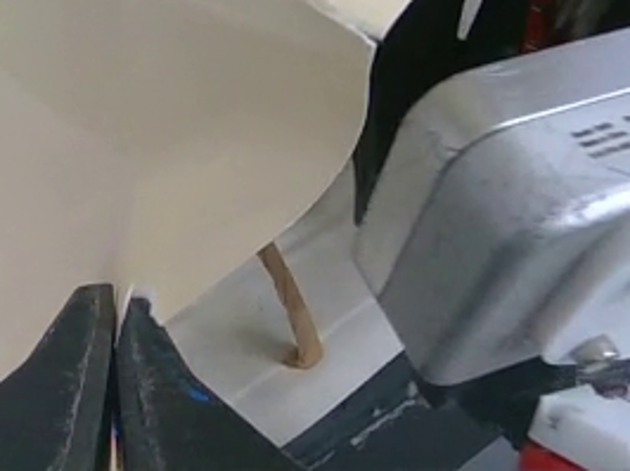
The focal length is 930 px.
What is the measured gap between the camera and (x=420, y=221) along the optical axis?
12.4 cm

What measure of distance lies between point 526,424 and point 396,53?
9.4 cm

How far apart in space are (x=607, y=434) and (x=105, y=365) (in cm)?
7.0

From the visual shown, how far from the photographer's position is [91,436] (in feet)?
0.287

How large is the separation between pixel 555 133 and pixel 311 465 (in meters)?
0.378

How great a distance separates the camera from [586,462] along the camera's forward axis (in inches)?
5.44

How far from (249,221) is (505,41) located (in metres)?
0.080

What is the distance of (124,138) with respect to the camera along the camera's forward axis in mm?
135

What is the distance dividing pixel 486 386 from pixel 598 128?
0.143ft

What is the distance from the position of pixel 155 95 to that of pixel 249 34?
0.021 metres

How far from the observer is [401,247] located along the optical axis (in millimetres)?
131

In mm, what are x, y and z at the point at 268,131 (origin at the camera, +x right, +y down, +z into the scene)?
(-6, -13, 120)

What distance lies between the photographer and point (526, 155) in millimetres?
110

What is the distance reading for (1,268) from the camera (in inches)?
6.55

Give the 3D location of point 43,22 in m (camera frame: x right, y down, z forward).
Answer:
(-0.040, -0.032, 0.132)

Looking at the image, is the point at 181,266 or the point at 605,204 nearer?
the point at 605,204

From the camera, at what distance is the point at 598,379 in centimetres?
14.6

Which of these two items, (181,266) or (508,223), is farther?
(181,266)

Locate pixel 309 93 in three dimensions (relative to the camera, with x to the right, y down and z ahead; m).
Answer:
(-0.001, -0.017, 0.112)

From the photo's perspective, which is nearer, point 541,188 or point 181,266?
point 541,188

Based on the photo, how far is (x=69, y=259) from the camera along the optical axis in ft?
0.505
